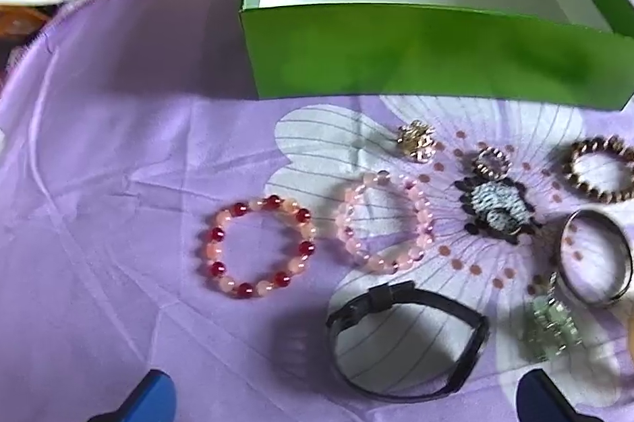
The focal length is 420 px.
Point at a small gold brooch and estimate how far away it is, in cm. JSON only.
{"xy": [415, 140], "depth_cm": 22.9}
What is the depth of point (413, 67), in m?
0.234
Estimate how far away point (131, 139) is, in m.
0.244
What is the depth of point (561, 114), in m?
0.258
